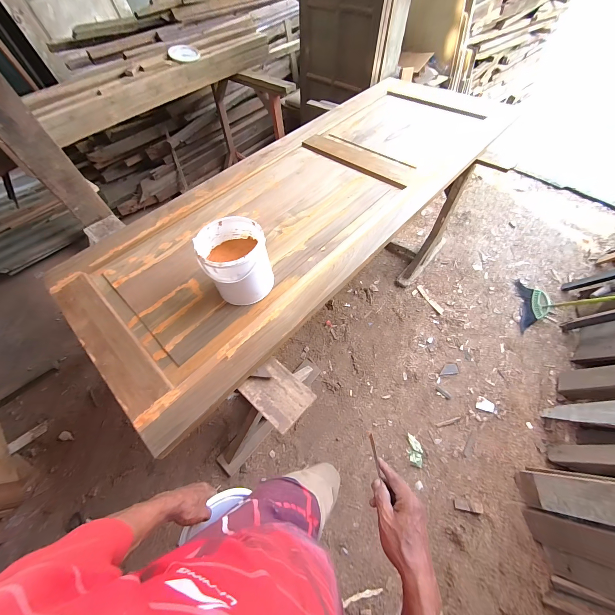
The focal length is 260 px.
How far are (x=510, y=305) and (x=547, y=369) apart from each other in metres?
0.414

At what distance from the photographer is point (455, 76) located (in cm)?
206.4

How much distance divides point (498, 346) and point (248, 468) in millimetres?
1501

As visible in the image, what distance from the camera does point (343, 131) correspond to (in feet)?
4.421

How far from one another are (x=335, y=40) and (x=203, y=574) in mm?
2387

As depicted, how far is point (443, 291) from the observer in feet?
5.603

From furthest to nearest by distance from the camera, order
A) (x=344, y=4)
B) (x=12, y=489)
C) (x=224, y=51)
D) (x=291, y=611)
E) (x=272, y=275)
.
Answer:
(x=224, y=51)
(x=344, y=4)
(x=12, y=489)
(x=272, y=275)
(x=291, y=611)

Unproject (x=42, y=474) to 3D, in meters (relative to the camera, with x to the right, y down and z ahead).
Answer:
(-1.287, 0.810, 1.273)

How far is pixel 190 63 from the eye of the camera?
1.555 metres

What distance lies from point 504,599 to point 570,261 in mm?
1971

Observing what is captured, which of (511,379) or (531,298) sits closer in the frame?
(511,379)

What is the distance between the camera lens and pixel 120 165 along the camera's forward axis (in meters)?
2.214

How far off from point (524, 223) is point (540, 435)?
1.600 metres

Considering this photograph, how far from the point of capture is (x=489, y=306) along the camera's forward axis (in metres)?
1.650

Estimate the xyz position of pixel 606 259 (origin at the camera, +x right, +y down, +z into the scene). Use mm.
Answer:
(2004, -321, 1763)

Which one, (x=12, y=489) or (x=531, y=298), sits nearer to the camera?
(x=12, y=489)

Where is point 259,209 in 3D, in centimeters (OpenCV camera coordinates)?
(-19.3, -39.6, 105.9)

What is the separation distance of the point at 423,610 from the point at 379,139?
1.549 m

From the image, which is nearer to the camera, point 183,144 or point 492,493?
point 492,493

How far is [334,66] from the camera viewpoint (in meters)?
1.754

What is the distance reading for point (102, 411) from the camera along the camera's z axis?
1449 millimetres

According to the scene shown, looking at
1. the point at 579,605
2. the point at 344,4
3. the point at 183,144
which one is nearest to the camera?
the point at 579,605

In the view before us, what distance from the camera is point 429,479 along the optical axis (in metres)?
1.201
